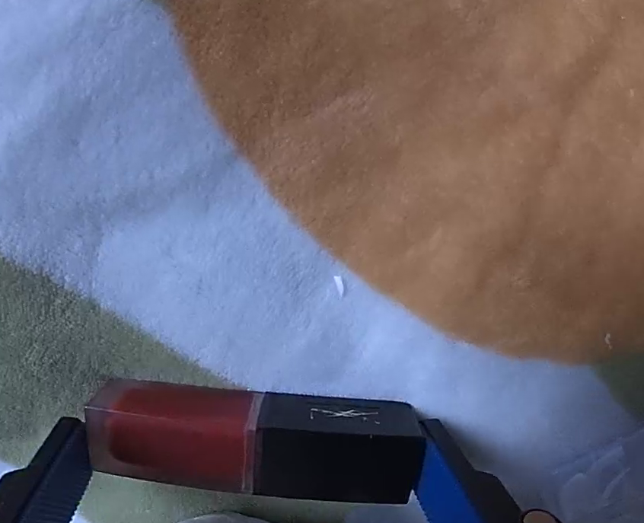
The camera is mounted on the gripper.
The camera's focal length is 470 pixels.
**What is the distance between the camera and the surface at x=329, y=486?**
about 104 mm

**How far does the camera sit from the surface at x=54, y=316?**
about 99 mm

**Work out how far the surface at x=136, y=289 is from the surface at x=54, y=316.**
about 24 mm

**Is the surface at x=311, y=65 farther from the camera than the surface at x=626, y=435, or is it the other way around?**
the surface at x=626, y=435

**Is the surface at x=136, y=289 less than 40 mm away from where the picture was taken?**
nope

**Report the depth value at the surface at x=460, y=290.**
about 102 mm

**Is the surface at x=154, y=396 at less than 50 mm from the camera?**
nope

